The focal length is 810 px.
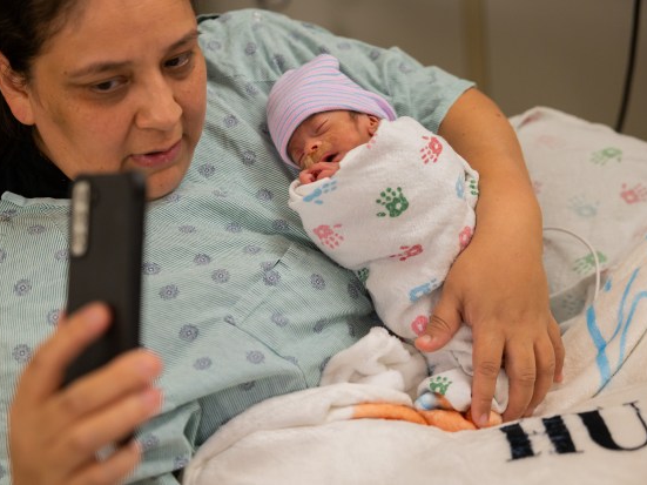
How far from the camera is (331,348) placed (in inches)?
38.8

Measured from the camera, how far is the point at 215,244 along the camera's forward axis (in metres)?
1.01

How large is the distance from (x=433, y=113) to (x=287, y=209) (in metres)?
0.29

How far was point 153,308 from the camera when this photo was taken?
36.8 inches

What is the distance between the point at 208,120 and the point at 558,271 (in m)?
0.57

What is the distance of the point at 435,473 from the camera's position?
2.69ft

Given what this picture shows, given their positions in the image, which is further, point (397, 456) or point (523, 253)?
point (523, 253)

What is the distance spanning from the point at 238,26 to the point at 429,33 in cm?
88

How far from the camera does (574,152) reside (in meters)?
1.35

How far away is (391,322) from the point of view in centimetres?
101

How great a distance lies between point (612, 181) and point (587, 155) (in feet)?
0.24

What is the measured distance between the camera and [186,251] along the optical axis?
995 millimetres

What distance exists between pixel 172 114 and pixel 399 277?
0.33m

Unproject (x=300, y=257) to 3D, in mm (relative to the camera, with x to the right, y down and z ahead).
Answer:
(-30, 20, 1037)

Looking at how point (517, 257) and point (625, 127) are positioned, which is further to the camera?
point (625, 127)

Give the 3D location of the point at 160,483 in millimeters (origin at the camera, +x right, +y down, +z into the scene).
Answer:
(-172, 254, 850)

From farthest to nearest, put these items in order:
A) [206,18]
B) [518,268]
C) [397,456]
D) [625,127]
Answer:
[625,127], [206,18], [518,268], [397,456]

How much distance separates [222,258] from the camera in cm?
100

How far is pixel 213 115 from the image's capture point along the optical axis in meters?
1.15

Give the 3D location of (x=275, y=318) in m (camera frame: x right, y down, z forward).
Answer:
(-0.06, 0.09, 0.97)

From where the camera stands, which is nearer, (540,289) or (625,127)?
(540,289)

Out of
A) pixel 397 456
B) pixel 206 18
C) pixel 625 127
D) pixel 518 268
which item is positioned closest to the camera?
pixel 397 456

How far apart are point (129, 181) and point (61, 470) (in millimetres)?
197
